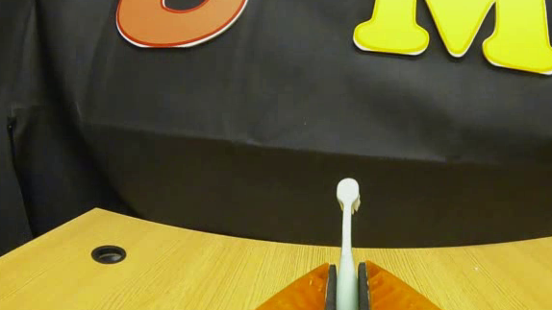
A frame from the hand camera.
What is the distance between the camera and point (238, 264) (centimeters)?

37.4 centimeters

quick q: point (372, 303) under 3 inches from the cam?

no

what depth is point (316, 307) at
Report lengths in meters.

0.105 meters

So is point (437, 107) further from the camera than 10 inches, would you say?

yes

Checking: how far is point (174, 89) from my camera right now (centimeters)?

43.3 centimeters

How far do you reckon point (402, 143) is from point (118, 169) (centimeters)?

44.3 centimeters

